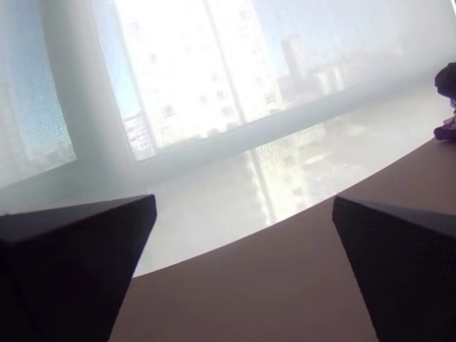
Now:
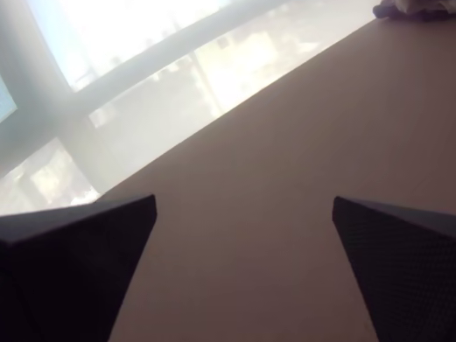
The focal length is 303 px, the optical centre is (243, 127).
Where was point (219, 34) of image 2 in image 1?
[283, 135]
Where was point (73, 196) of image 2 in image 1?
hidden
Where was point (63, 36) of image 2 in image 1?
[136, 107]
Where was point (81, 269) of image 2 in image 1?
on the gripper
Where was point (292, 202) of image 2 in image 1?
[334, 333]
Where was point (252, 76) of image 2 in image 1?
[309, 180]
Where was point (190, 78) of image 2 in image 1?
[251, 173]
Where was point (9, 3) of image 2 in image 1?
[87, 59]
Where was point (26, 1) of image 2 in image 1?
[105, 62]
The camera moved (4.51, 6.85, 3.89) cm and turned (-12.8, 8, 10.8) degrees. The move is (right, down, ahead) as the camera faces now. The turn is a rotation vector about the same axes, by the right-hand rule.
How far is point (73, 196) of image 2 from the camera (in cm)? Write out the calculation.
Match in image 1: hidden, so can't triangulate
Depth ≈ 61.3 cm
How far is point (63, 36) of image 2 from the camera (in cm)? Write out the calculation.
Match in image 1: (136, 107)
Lens distortion: too large to triangulate
Depth ≈ 54.8 cm
